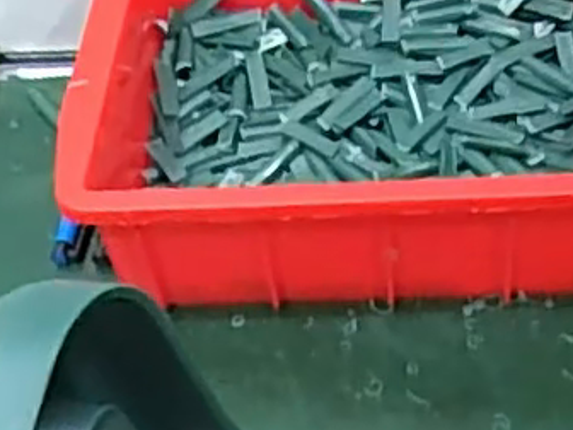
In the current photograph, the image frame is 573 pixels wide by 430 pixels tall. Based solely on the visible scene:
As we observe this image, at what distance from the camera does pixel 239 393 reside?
41.2 cm

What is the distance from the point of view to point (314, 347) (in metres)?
0.42

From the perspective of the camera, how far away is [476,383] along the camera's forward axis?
402 millimetres

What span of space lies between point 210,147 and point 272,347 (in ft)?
0.34

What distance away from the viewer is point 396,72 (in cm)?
48.6

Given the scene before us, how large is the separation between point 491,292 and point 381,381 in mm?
59

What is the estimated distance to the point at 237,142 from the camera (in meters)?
0.48

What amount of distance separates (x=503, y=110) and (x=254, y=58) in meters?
0.12

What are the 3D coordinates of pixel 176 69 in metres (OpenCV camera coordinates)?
(-0.051, -0.069, 0.506)

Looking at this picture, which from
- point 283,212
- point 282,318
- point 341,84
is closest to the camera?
point 283,212

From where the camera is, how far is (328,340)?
0.42 meters

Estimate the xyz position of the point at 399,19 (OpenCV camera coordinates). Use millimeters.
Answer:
(54, -92, 497)

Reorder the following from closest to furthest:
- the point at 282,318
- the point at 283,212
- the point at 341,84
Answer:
the point at 283,212
the point at 282,318
the point at 341,84

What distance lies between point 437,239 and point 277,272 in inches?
2.54

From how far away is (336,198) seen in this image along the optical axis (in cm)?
40.5

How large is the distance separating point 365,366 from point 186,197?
3.79 inches

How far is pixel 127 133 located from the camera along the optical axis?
1.588ft

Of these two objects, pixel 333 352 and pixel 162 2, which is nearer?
pixel 333 352

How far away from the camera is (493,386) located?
1.312 ft

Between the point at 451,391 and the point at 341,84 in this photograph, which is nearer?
the point at 451,391

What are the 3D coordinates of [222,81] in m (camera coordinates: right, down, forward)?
(-0.030, -0.063, 0.502)

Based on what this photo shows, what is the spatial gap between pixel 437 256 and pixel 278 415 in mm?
86
